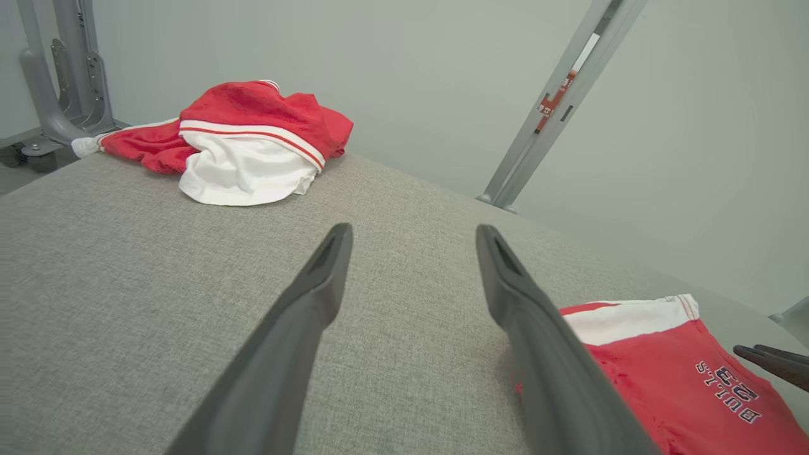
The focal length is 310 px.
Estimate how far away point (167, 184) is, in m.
0.270
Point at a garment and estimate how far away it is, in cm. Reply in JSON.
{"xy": [251, 141], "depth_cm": 29.6}
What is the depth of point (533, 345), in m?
0.067
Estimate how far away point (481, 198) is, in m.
0.774
